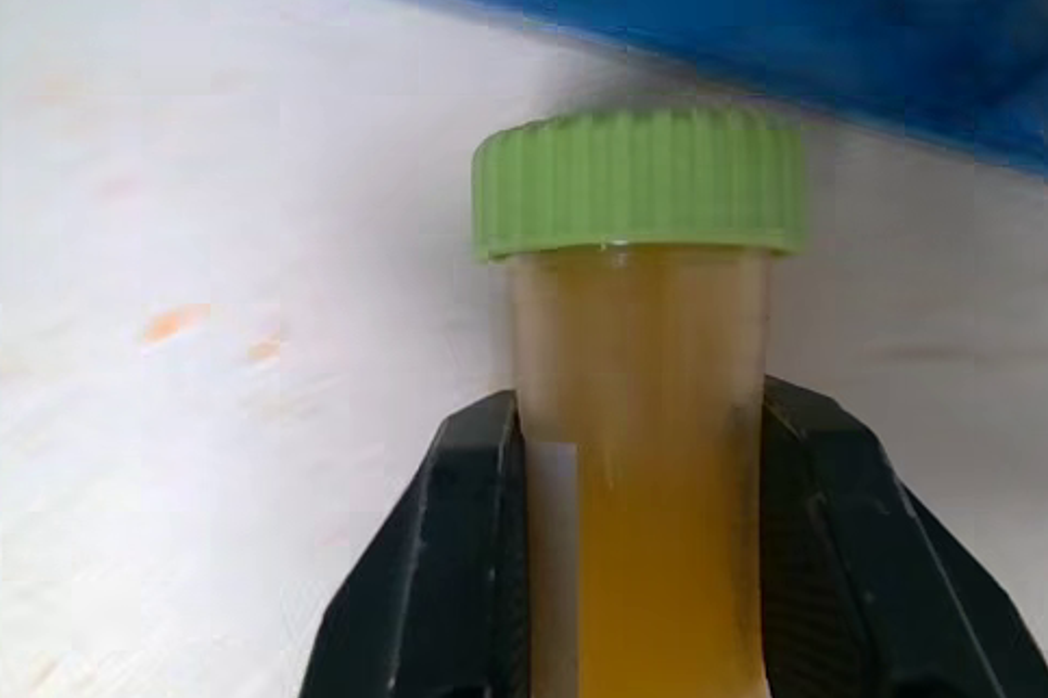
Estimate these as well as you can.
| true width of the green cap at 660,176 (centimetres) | 1.1 |
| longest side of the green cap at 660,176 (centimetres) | 3.2 |
